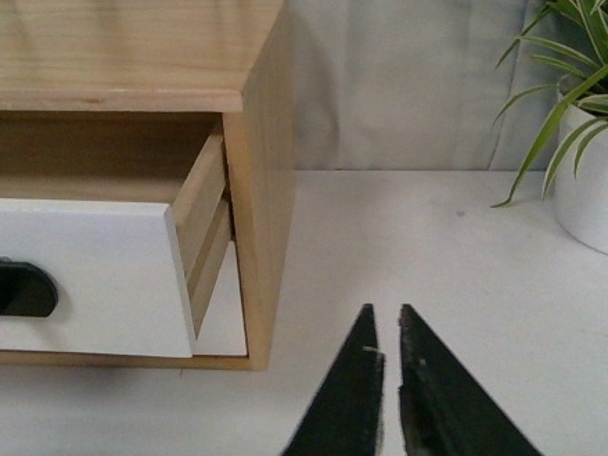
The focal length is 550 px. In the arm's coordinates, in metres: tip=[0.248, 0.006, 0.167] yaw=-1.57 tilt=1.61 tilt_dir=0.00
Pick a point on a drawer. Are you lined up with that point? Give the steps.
Drawer: pixel (51, 268)
Where the gripper would land if lowered vertically: below the image
Offset right in the image ≈ -0.122 m
Offset up in the image ≈ 0.106 m
Image right, in the arm's axes = (cos(yaw), sin(yaw)) = (cos(-1.57), sin(-1.57)) = (0.001, -1.000)
Image up, in the arm's axes = (-sin(yaw), cos(yaw)) = (1.000, 0.001)
Move = offset right * image right + offset up * image up = -0.122 * (0.001, -1.000) + 0.106 * (1.000, 0.001) = (0.106, 0.122) m
Goal = tip + move = (0.248, 0.006) + (0.106, 0.122) = (0.354, 0.128) m
Length of the move = sqrt(0.106^2 + 0.122^2) = 0.162 m
Lined up (within 0.02 m)? 0.162 >= 0.02, so no
